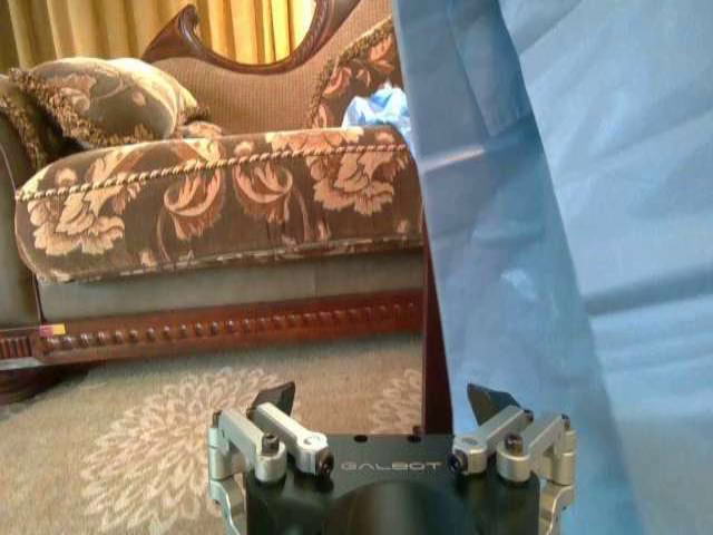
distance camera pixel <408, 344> 1060mm.
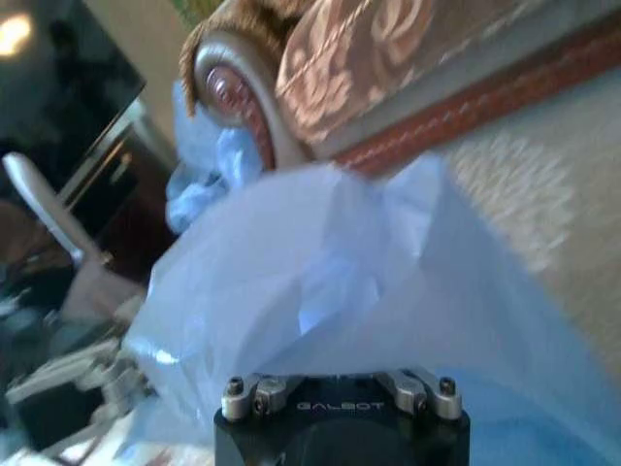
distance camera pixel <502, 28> 584mm.
